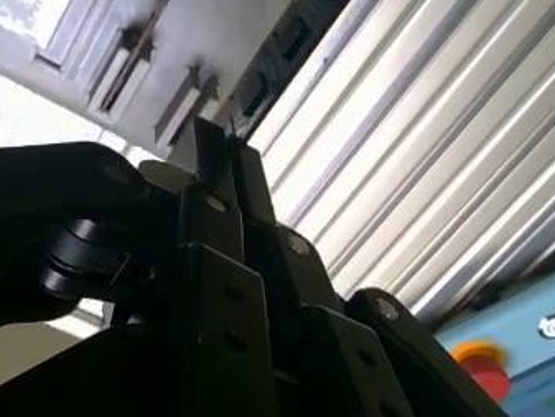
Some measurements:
Give me the depth of the surface at x=91, y=94. In cm, please. Reply in plain English. Answer: From the lens, the surface at x=91, y=94 is about 29.0 cm away.
Work out how far the surface at x=38, y=98 is from the camera's viewpoint. In cm, please. Reply in plain English. Answer: From the lens, the surface at x=38, y=98 is about 30.4 cm away.
please estimate depth for the surface at x=466, y=234
In cm, please. Reply in plain English. Answer: The scene depth at the surface at x=466, y=234 is 38.0 cm.
